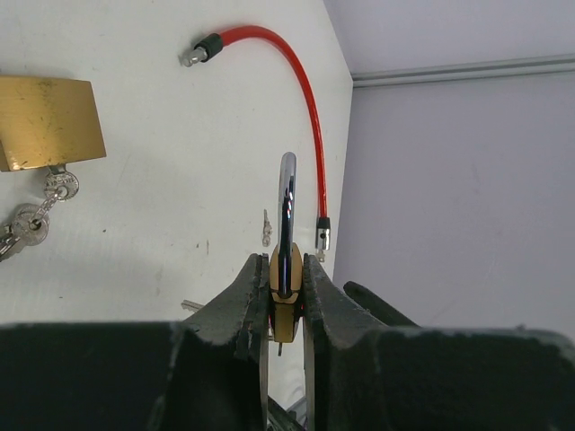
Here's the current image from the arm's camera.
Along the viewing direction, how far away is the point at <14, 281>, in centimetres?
18.6
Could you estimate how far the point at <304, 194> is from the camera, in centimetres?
58.4
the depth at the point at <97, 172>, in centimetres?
22.8
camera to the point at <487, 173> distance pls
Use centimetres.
74.5
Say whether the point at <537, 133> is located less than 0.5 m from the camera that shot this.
no
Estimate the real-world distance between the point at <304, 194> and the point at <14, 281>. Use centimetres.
44.0
